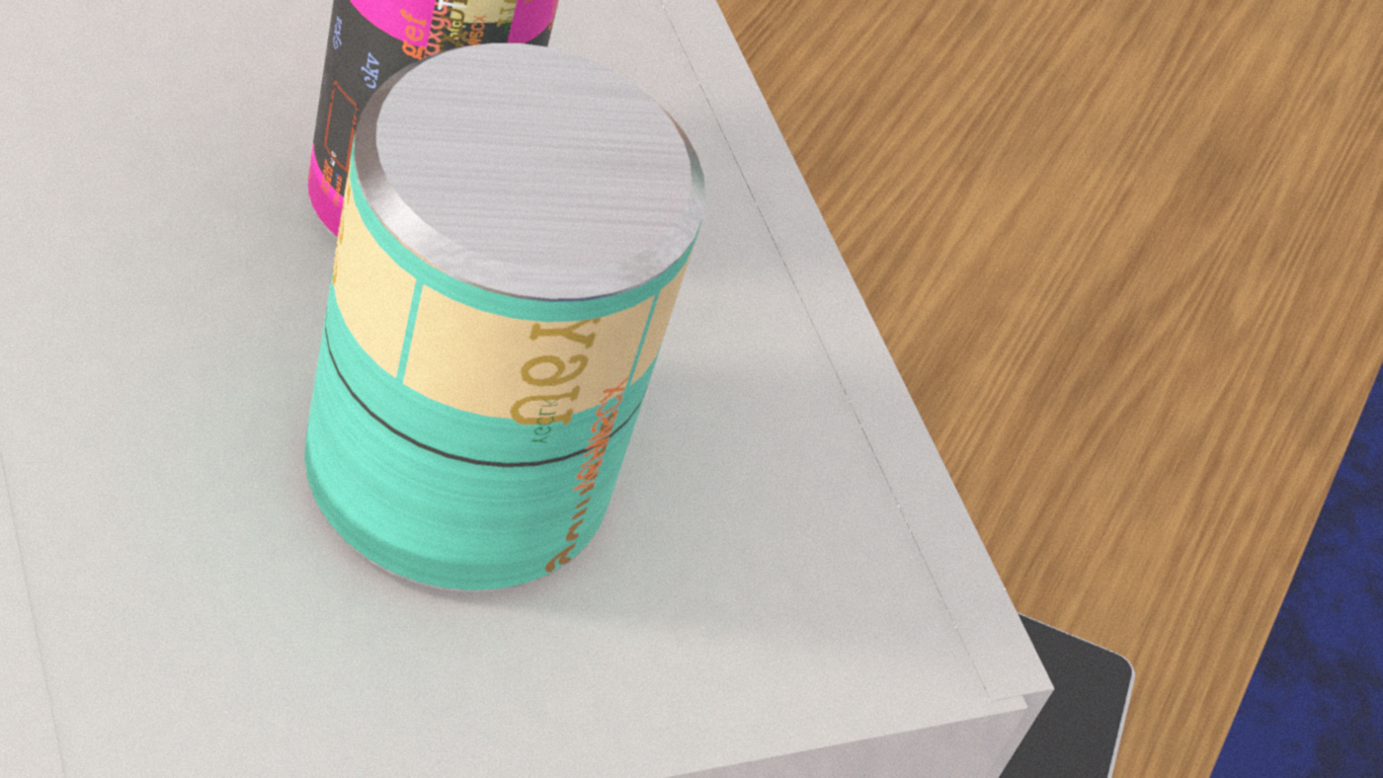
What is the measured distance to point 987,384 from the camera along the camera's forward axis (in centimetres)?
110.9

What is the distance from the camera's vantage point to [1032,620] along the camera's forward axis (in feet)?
3.316

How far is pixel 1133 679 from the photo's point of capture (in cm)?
100.4

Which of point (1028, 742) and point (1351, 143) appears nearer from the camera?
point (1028, 742)

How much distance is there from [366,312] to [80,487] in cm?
9.7

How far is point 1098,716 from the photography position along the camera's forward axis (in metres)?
0.985

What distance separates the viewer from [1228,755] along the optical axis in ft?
6.960

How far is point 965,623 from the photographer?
564 millimetres

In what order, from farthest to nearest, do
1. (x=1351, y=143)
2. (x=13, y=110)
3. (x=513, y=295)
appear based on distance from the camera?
(x=1351, y=143), (x=13, y=110), (x=513, y=295)

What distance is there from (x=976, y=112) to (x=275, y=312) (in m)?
0.719

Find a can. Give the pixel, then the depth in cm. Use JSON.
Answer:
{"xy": [495, 311], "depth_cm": 46.0}

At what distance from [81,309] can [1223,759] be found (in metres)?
1.716

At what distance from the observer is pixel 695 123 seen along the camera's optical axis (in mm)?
659

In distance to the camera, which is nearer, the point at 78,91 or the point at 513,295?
the point at 513,295

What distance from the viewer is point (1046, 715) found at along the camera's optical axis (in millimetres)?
979

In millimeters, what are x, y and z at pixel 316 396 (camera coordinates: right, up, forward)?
(-85, -2, 525)

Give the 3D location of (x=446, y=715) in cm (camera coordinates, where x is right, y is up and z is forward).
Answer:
(-5.5, -7.3, 51.5)

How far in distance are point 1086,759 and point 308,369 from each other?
0.503 meters
